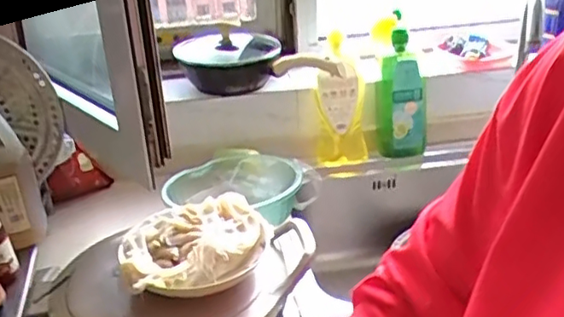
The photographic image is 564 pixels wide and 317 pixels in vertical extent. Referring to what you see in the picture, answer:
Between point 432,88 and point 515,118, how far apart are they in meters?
0.822

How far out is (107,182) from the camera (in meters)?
1.043

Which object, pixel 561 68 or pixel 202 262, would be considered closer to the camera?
pixel 561 68

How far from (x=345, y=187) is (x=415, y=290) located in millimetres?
686

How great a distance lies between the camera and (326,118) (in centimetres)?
108.0

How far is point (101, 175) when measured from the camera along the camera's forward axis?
1030mm

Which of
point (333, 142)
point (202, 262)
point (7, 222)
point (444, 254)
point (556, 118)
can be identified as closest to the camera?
point (556, 118)

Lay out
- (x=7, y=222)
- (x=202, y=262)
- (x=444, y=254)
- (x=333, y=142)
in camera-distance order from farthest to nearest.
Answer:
(x=333, y=142), (x=7, y=222), (x=202, y=262), (x=444, y=254)

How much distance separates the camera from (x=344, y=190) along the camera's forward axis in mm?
1058

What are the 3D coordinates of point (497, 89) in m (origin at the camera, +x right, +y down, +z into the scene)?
(0.416, -0.134, 1.159)

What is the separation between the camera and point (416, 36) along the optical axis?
1.149m

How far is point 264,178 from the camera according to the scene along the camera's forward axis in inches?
38.63

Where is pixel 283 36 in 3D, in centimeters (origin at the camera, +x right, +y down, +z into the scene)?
(0.3, -24.6, 120.3)

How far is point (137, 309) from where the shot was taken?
626mm

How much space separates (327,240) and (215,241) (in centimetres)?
40.8

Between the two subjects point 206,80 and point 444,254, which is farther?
point 206,80

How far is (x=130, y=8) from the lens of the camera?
0.685m

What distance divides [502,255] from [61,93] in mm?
779

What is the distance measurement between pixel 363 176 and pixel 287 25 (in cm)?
35.1

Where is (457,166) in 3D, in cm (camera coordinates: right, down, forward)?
(32.8, 1.5, 112.0)

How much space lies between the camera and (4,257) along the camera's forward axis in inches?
30.90

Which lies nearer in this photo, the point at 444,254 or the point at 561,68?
the point at 561,68

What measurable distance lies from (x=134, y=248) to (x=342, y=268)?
489mm
